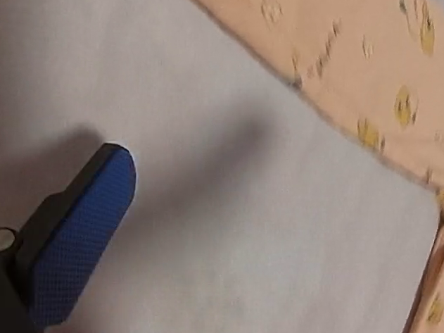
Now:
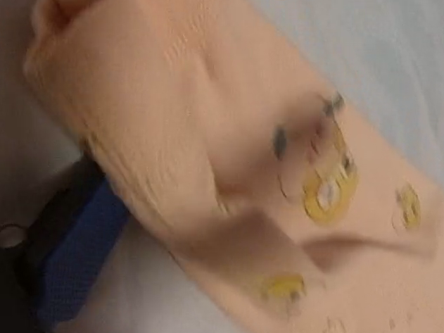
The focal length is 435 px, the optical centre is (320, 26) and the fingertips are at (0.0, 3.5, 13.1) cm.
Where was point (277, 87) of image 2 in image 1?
out of view
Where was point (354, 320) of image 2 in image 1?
[292, 8]
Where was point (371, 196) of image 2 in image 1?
out of view
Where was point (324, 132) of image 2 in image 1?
out of view
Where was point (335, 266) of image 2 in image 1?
out of view
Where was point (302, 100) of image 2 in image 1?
out of view
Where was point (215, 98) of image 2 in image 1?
out of view
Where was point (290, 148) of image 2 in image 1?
out of view
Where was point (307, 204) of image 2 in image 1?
out of view
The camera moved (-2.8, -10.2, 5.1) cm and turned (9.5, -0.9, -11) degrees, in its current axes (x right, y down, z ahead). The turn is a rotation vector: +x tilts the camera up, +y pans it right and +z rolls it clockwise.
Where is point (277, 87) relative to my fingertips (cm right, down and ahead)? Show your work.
Match in image 1: out of view, so can't triangulate
Estimated depth ≈ 15.7 cm
Right of the camera = (x − centre x) × depth / focal length = (277 − 320) × 15.7 / 435 = -1.6 cm
Down from the camera = (y − centre y) × depth / focal length = (87 − 26) × 15.7 / 435 = 2.2 cm
Offset = (right, down, depth) − fingertips = (-1.6, 2.2, 15.7) − (0.0, 3.5, 13.1) = (-1.6, -1.3, 2.6) cm
Between the fingers? no
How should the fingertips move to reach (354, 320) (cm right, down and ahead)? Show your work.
Match in image 1: (292, 8)
Lens distortion: too large to triangulate
Estimated depth ≈ 16.8 cm
Right of the camera ≈ 1.6 cm
Down from the camera ≈ 13.7 cm
Offset = (right, down, depth) − fingertips = (1.6, 13.7, 16.8) − (0.0, 3.5, 13.1) = (1.6, 10.2, 3.7) cm
Between the fingers? no
